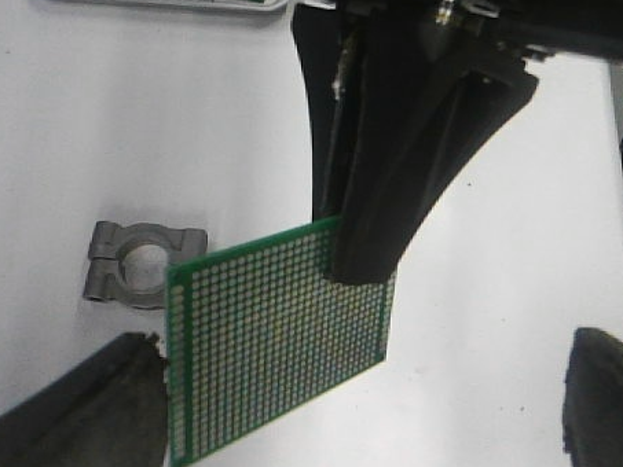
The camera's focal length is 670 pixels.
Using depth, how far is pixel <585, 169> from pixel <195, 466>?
about 9.6 in
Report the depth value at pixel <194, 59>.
about 15.0 in
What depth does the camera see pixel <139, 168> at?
about 14.0 in
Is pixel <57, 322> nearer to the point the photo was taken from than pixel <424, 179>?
no
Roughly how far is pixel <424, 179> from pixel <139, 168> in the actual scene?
about 8.5 in
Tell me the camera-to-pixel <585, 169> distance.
about 13.9 in
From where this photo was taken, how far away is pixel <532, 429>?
about 12.0 in
